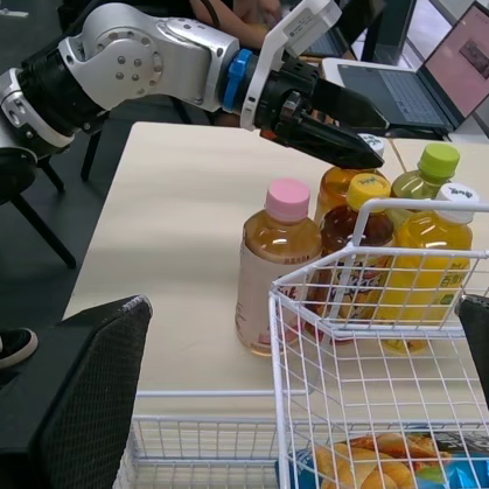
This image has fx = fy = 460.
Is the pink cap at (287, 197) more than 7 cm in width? no
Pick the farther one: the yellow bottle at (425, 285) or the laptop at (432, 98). laptop
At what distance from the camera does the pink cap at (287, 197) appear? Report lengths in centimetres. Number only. 32.1
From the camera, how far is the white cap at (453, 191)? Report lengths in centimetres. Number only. 34.2
